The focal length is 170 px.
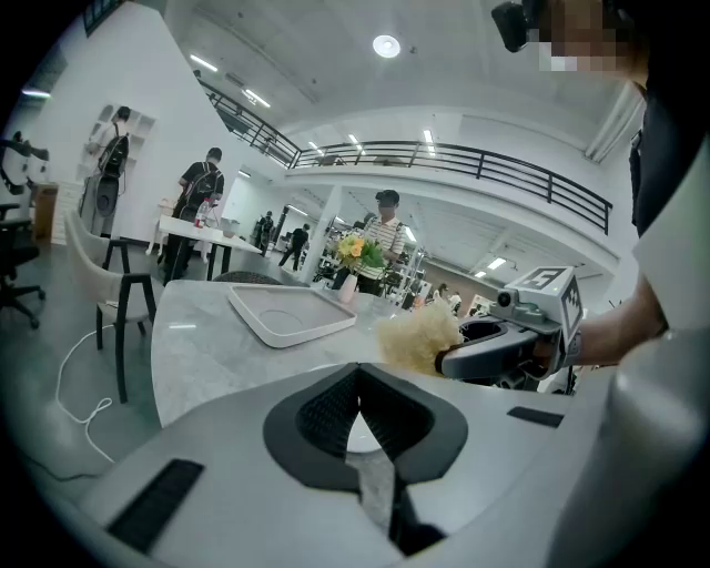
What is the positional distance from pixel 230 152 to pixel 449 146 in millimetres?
4095

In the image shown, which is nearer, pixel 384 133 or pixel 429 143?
pixel 429 143

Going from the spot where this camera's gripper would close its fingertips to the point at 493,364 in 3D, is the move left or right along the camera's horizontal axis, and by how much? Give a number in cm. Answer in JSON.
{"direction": "right", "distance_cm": 10.7}

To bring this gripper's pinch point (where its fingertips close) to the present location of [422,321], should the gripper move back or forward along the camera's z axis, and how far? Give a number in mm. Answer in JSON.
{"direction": "forward", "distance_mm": 30}

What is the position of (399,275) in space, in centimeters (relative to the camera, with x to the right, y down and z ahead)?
(75.6, -13.3, 286.4)

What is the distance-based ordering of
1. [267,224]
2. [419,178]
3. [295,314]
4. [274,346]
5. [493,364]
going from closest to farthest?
[493,364], [274,346], [295,314], [419,178], [267,224]

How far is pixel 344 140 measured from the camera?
3.610 meters

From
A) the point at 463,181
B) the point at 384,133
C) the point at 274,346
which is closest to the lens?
the point at 274,346

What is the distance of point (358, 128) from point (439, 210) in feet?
8.902

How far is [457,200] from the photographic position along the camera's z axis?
239.4cm

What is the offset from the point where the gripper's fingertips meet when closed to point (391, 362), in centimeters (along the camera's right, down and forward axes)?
(2.4, 1.9, 3.4)

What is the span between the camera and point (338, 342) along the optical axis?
1.290 feet

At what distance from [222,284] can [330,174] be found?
171.39 inches

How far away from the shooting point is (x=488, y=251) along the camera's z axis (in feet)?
12.186

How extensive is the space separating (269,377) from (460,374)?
0.782 feet

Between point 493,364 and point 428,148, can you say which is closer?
point 493,364

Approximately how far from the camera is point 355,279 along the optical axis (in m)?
0.727

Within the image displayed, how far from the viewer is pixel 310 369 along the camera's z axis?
260mm

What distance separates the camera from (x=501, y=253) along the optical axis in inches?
134.45

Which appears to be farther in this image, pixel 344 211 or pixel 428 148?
pixel 344 211

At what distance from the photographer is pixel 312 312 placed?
18.76 inches

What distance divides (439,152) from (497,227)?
1.843 m

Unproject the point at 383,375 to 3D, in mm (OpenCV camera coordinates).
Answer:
(15, 53, 88)

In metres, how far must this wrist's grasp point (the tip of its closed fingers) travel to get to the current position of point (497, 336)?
0.128

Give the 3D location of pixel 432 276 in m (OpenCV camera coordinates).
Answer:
(2.480, -0.214, 5.229)

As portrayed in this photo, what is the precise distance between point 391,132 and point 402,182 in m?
1.366

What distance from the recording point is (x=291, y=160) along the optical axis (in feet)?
14.654
